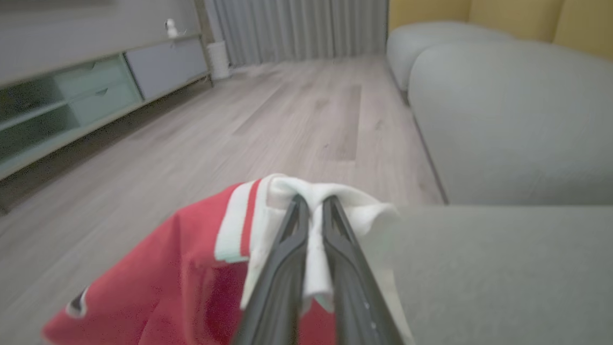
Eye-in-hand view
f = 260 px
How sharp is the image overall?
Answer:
Soft and slightly blurry
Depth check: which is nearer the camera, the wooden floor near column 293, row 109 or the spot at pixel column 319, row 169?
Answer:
the spot at pixel column 319, row 169
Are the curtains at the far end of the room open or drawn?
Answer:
The grey curtains are drawn closed.
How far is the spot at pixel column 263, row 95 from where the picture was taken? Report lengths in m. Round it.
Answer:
2.1 metres
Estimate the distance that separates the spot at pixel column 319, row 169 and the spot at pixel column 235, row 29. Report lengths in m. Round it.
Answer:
3.0 metres
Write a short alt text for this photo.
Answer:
Gripper holding red and white fabric in a living room
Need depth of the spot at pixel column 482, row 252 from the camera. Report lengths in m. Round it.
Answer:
0.2 metres
